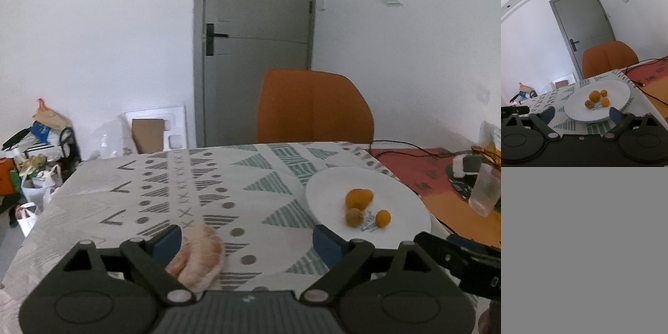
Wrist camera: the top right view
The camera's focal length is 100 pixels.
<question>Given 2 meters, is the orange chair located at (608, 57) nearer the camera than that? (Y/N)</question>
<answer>Y</answer>
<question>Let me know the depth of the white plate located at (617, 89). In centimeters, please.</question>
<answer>about 30 centimeters</answer>
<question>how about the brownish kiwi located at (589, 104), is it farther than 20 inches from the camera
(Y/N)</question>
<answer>N</answer>
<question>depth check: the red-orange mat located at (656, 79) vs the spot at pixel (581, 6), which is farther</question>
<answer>the spot at pixel (581, 6)</answer>
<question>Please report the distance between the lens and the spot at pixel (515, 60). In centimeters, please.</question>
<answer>about 165 centimeters</answer>
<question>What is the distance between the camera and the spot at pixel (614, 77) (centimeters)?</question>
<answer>about 45 centimeters</answer>
